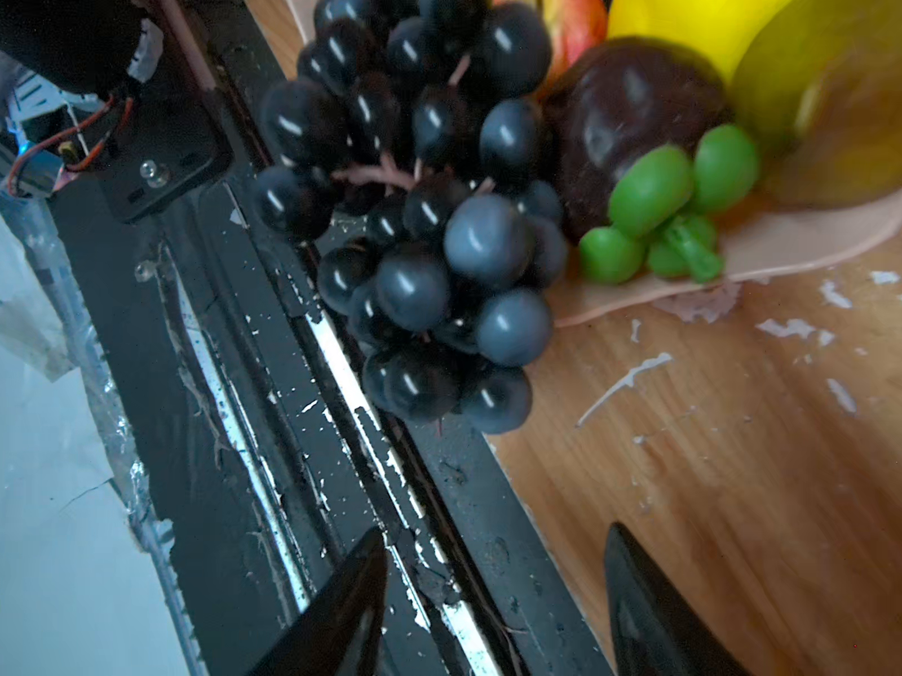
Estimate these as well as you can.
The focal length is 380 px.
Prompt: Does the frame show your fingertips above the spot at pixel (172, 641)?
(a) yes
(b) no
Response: a

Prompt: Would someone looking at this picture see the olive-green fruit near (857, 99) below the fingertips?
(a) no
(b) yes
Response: a

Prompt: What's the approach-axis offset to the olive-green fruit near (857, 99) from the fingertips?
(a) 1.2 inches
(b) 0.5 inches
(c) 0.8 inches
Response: a

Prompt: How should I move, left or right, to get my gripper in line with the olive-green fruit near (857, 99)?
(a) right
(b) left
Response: a

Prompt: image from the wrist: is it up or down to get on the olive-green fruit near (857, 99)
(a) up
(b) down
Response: a

